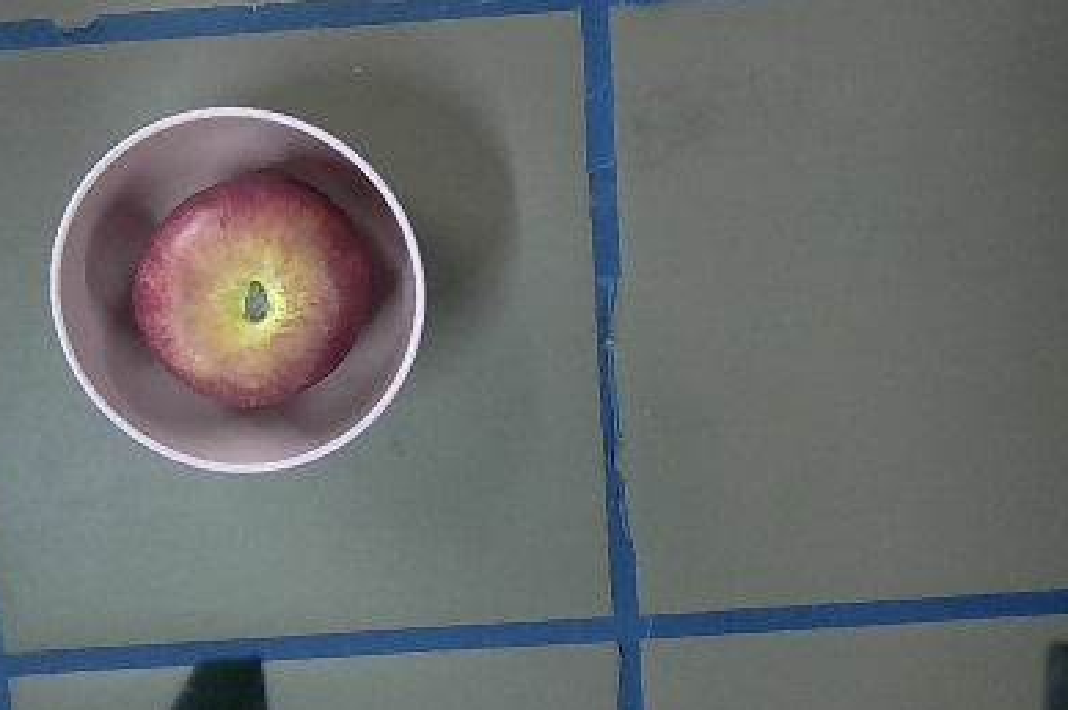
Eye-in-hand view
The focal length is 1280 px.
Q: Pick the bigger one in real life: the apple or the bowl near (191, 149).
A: The bowl.
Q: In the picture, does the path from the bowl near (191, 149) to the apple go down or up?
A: Down.
